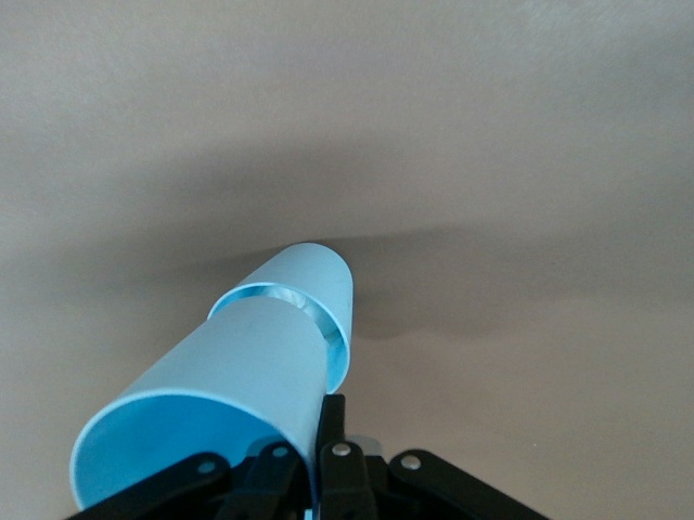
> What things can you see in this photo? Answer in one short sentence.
There are two light blue cups and a black gripper in front of a plain greyish background.
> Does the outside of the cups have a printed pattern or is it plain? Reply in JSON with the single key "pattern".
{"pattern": "plain"}
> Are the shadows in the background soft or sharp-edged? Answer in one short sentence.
The shadows are mostly soft and blurry.
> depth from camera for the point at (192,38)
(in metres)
0.236 m.
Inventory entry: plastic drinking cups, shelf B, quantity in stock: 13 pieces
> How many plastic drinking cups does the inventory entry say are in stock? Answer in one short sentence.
The entry says 13 pieces are in stock.
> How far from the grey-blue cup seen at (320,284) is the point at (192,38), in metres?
It's about 0.160 m.
